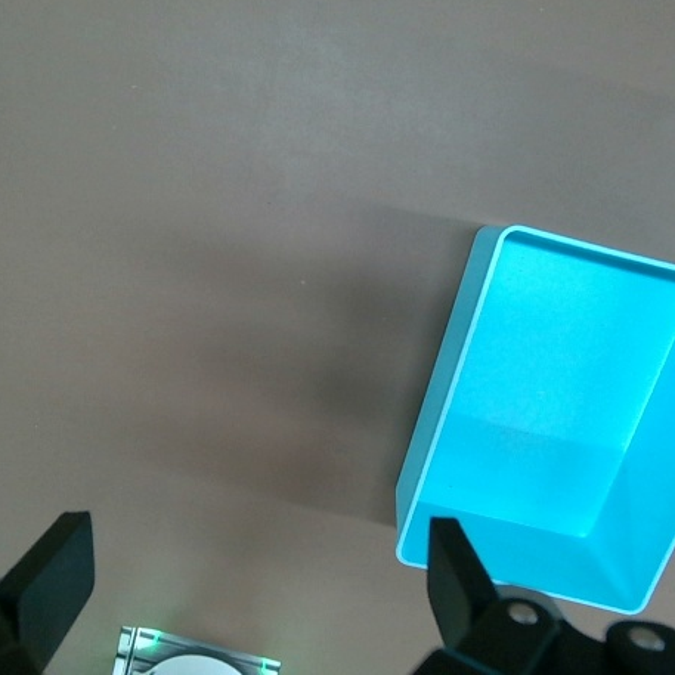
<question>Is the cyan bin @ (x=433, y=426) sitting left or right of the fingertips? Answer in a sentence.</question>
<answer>Aligning the TCP with the cyan bin requires a shift to the right.</answer>
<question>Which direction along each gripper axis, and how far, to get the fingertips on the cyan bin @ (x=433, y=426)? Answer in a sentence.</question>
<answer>In the end effector's own frame, reaching the cyan bin @ (x=433, y=426) takes a move of 12.7 cm right, 6.8 cm down and 32.6 cm forward.</answer>
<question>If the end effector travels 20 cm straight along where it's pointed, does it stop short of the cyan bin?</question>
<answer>Yes</answer>
